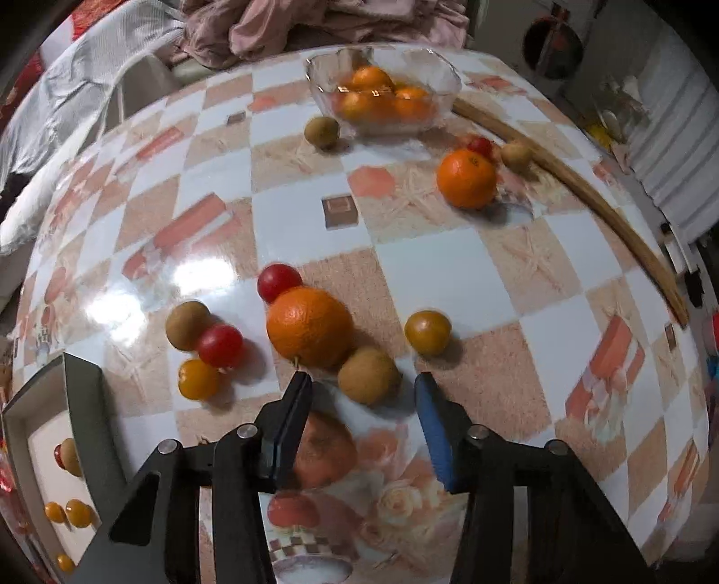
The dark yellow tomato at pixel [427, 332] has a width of 0.022 meters.
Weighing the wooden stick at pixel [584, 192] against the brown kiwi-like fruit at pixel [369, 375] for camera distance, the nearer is the brown kiwi-like fruit.
